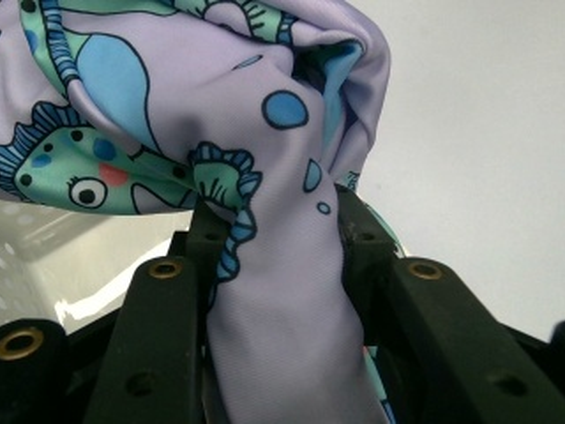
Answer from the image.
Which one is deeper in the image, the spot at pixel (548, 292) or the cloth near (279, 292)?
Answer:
The spot at pixel (548, 292) is further.
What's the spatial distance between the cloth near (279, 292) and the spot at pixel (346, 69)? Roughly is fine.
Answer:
Close to 5 centimetres.
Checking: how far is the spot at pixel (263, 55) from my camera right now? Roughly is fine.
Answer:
It's about 8 centimetres away.
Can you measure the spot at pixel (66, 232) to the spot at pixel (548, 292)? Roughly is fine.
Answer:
About 30 centimetres apart.
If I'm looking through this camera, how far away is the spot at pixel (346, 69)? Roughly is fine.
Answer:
Depth: 9 centimetres.
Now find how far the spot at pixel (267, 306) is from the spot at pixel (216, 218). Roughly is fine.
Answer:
~3 centimetres
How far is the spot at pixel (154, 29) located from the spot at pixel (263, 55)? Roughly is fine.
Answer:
I get 3 centimetres.
